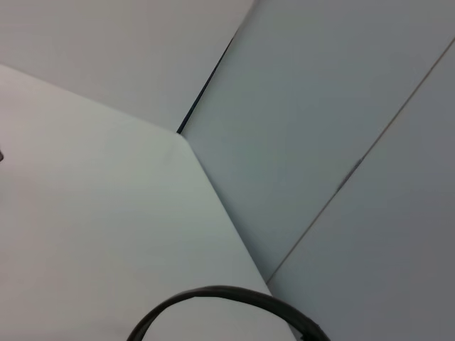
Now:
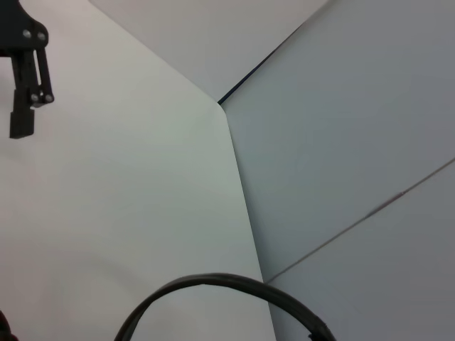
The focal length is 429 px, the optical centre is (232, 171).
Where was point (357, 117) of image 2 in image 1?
[302, 107]
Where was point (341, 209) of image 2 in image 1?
[313, 192]
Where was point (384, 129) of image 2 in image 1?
[329, 110]
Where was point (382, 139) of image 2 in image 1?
[330, 119]
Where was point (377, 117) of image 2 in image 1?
[320, 101]
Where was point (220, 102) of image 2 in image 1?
[179, 131]
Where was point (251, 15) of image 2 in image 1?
[183, 45]
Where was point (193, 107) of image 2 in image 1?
[154, 143]
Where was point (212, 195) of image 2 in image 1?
[193, 216]
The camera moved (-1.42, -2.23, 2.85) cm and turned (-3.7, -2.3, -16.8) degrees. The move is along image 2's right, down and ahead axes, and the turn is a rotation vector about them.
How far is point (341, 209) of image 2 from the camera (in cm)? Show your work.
Same point in image 1: (313, 192)
Lens distortion: small
With the camera's turn undone = (313, 192) rotated by (3.7, 2.3, 16.8) degrees = (325, 190)
Parallax in y = 190 − 209 = -19 px
Pixels from centre = 190 − 171 = 19 px
Depth = (focal length × move down − pixels from centre × move ahead) ÷ parallax = (429 × (-2.23) − 19 × 2.85) ÷ (-19) = (-956.67 − 54.15) ÷ (-19) = -1010.82 ÷ (-19) = 53.2 cm
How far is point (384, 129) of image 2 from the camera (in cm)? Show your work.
Same point in image 1: (329, 110)
Lens distortion: small
With the camera's turn undone = (329, 110) rotated by (3.7, 2.3, 16.8) degrees = (366, 115)
Parallax in x = 366 − 384 = -18 px
Pixels from centre = 366 − 232 = 134 px
Depth = (focal length × move right − pixels from centre × move ahead) ÷ parallax = (429 × (-1.42) − 134 × 2.85) ÷ (-18) = (-609.18 − 381.9) ÷ (-18) = -991.08 ÷ (-18) = 55.1 cm
